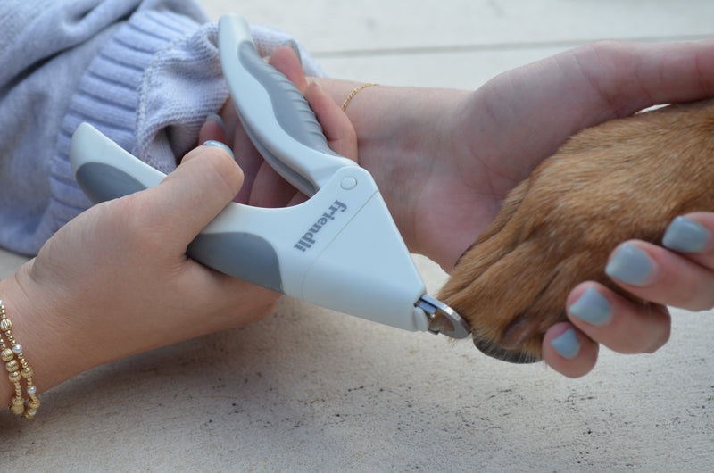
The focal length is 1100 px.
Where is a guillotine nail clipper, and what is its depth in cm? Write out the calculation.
Pixel: (303, 234)
Endpoints: (83, 124), (466, 336)
Size in the image = √((466 − 83)² + (336 − 124)²) = 438 px
Real size ≈ 13.2 cm
Depth = focal length × real size / size in the image = 1100 × 13.2 / 438 = 33.2 cm
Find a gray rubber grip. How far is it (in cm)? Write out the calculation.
Pixel: (206, 244)
Endpoints: (72, 146), (283, 291)
Size in the image = √((283 − 72)² + (291 − 146)²) = 256 px
Real size ≈ 7.9 cm
Depth = focal length × real size / size in the image = 1100 × 7.9 / 256 = 33.9 cm
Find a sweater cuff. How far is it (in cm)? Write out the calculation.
Pixel: (110, 100)
Endpoints: (42, 232), (158, 12)
Size in the image = √((158 − 42)² + (232 − 12)²) = 249 px
Real size ≈ 9.7 cm
Depth = focal length × real size / size in the image = 1100 × 9.7 / 249 = 42.9 cm
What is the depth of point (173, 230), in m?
0.334
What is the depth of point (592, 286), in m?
0.301
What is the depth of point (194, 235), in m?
0.337
